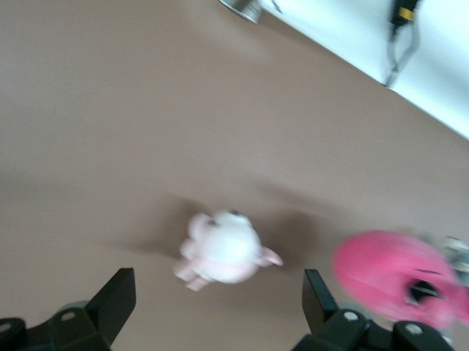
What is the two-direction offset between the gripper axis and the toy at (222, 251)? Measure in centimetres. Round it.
The gripper should go 1cm to the left and 7cm down.
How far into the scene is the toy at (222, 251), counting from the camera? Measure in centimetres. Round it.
41cm, roughly.
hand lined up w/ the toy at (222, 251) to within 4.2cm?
No
